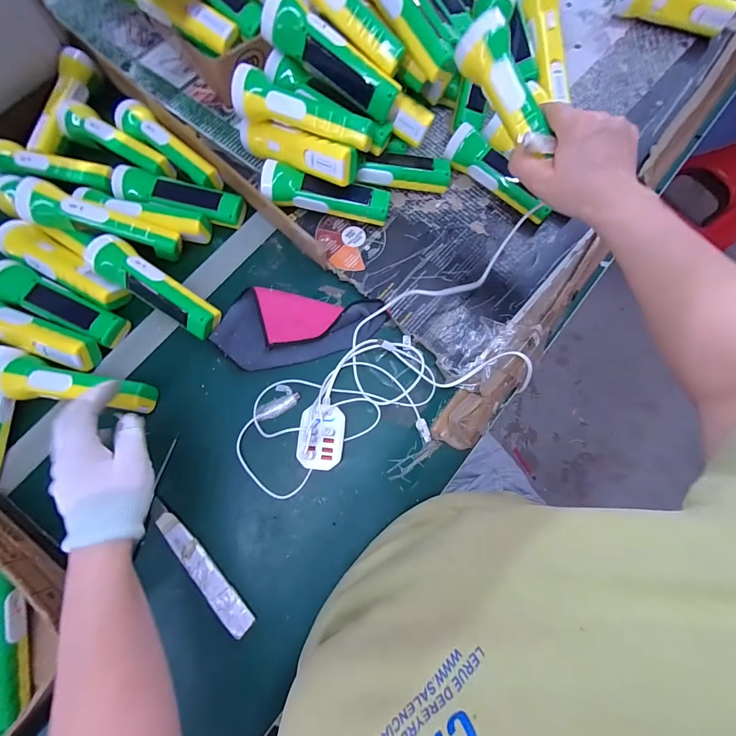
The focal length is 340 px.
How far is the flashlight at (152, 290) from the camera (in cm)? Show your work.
Endpoints: (88, 243), (215, 327)
Real span ~ 19.0 cm
Span in the image = sqrt((215 - 88)**2 + (327 - 243)**2) = 152 px
Depth = focal length * real span / span in the image = 340 * 19.0 / 152 = 42.5 cm
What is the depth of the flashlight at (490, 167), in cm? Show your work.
Endpoints: (451, 136), (541, 223)
Real span ~ 17.3 cm
Span in the image = sqrt((541 - 451)**2 + (223 - 136)**2) = 125 px
Depth = focal length * real span / span in the image = 340 * 17.3 / 125 = 47.1 cm
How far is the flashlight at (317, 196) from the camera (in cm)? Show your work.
Endpoints: (260, 177), (389, 212)
Real span ~ 17.8 cm
Span in the image = sqrt((389 - 260)**2 + (212 - 177)**2) = 134 px
Depth = focal length * real span / span in the image = 340 * 17.8 / 134 = 45.2 cm
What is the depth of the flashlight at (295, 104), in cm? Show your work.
Endpoints: (230, 83), (372, 145)
Real span ~ 18.3 cm
Span in the image = sqrt((372 - 230)**2 + (145 - 83)**2) = 155 px
Depth = focal length * real span / span in the image = 340 * 18.3 / 155 = 40.1 cm
